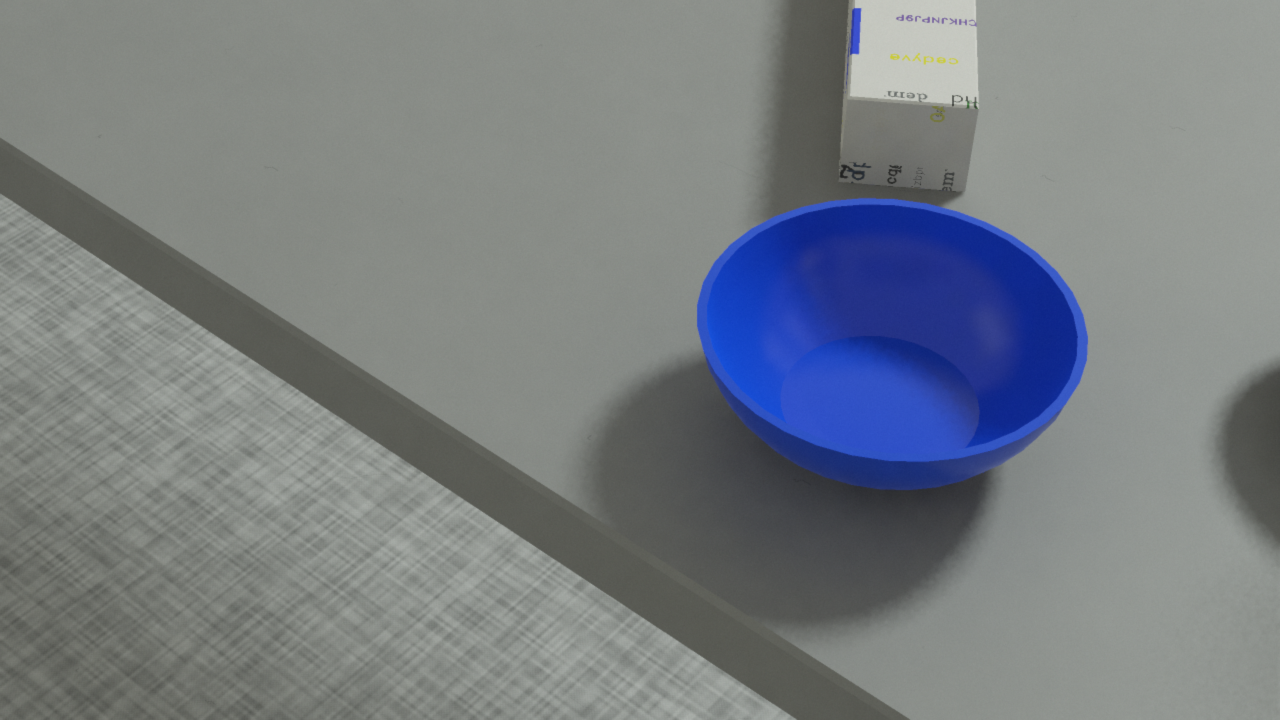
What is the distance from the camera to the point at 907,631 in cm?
54.3

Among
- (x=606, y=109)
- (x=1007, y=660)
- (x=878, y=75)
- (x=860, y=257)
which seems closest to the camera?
(x=1007, y=660)

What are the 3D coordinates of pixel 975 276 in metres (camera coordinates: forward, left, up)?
(0.618, -0.106, 0.026)

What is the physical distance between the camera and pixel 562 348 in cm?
62.5

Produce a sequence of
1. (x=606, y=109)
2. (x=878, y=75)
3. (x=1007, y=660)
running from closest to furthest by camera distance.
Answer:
(x=1007, y=660), (x=878, y=75), (x=606, y=109)

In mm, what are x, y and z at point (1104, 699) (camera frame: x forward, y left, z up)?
(527, -126, -92)

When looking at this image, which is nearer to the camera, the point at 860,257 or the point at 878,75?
the point at 860,257

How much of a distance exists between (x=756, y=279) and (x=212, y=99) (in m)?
0.233

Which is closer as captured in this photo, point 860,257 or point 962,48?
point 860,257

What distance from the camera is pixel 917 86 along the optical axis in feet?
2.194

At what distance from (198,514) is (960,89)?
1.068m

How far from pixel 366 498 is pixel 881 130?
1.013 metres

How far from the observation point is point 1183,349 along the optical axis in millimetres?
629

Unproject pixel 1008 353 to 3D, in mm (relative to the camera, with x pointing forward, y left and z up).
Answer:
(606, -115, 2)

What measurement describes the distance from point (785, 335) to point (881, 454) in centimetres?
8.8

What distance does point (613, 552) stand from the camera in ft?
1.877

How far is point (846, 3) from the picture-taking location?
77.3cm

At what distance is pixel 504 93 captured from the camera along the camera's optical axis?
725mm

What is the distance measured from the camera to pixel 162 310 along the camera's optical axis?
1780mm

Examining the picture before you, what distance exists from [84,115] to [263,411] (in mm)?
993

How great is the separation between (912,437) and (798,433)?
62 mm

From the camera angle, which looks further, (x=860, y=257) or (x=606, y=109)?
(x=606, y=109)

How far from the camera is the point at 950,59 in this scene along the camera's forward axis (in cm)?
68.1
